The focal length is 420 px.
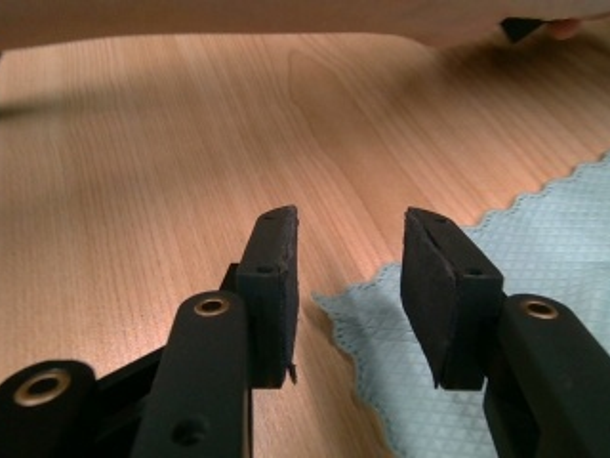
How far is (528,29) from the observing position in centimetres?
14.9

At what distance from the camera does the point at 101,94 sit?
0.599 feet

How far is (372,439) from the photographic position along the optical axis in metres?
0.10

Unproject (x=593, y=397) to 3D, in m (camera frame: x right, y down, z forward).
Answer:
(0.035, 0.021, 0.049)

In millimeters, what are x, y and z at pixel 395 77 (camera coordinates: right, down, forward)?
(39, -65, 175)

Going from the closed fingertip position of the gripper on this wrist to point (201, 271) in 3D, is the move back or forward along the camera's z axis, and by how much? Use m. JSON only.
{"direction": "forward", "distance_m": 0.019}

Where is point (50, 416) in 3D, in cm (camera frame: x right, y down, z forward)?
(-3.1, 2.3, 5.2)

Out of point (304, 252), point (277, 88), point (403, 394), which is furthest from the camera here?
point (277, 88)

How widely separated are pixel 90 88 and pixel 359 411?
173 millimetres

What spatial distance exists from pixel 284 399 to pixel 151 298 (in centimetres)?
5.1

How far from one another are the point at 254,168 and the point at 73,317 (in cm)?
7.5

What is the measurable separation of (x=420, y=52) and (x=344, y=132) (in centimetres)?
6.0

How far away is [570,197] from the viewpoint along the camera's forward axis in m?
0.14

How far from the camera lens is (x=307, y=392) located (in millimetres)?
109

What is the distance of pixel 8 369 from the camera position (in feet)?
0.39

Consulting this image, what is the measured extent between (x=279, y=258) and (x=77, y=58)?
18.2 cm

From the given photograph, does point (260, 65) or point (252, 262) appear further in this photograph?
point (260, 65)

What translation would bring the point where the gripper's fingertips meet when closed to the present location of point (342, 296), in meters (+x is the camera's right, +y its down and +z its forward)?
(-0.001, 0.014, 0.010)

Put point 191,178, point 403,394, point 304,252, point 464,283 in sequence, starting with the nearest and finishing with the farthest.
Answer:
point 464,283 → point 403,394 → point 304,252 → point 191,178

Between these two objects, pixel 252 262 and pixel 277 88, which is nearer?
pixel 252 262

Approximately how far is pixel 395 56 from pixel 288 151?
0.07 meters

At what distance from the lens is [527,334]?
0.06 meters

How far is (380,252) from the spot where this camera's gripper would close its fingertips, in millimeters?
21

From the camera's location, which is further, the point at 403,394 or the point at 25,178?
the point at 25,178

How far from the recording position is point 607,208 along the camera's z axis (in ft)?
0.43

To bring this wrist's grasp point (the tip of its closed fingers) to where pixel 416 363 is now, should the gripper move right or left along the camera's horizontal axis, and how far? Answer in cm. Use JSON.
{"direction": "right", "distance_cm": 1.8}

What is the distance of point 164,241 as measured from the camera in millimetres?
138
